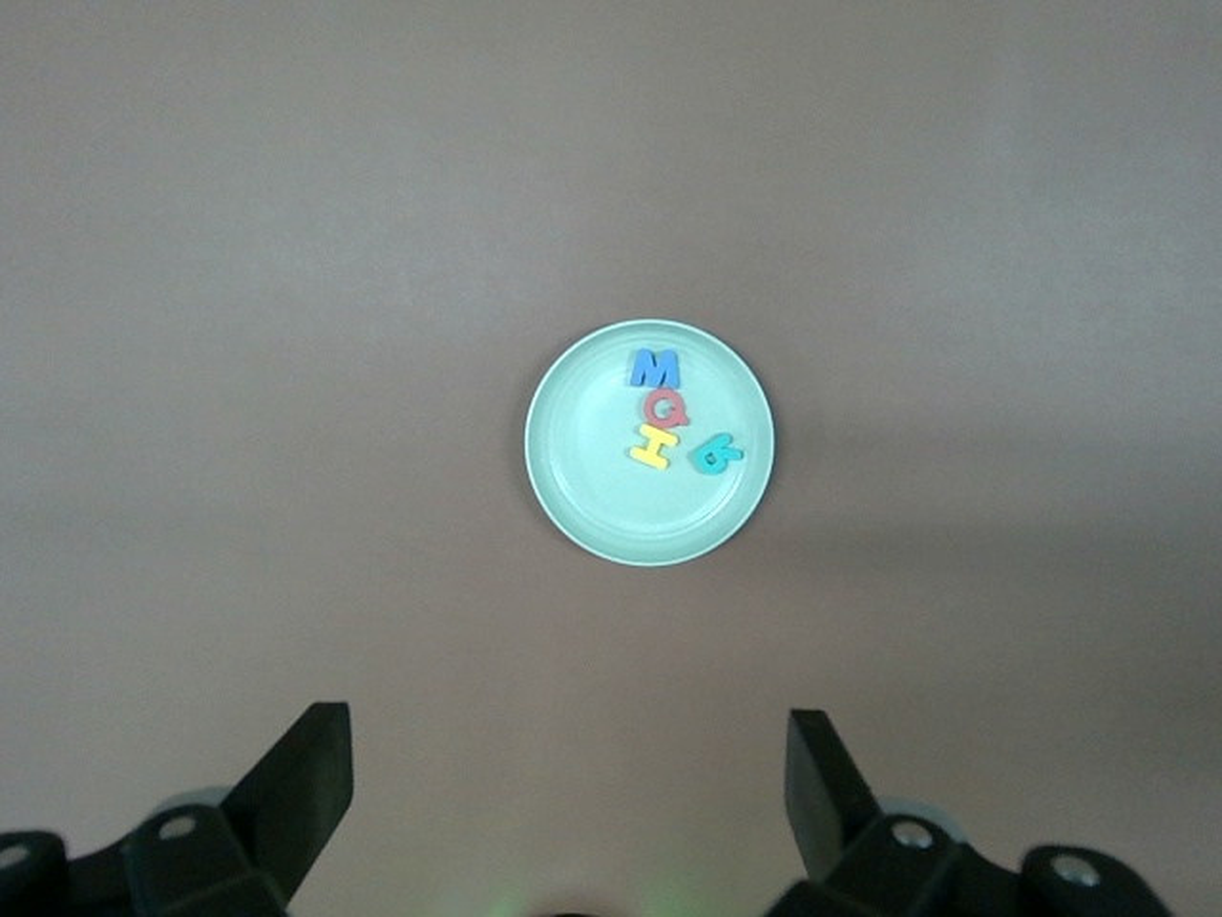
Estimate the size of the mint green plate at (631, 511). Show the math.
Physical size: about 19.8 cm
Edges: (526, 442), (772, 442)
Size in pixels = 772 - 526 = 246 px
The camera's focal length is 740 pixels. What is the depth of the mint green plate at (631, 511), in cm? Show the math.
Distance = focal length * physical size / size in pixels = 740 * 19.8 / 246 = 59.6 cm
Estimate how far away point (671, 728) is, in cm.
66.4
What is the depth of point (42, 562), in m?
0.653
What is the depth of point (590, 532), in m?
0.618
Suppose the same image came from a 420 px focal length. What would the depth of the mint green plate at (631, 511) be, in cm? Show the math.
Distance = focal length * physical size / size in pixels = 420 * 19.8 / 246 = 33.8 cm
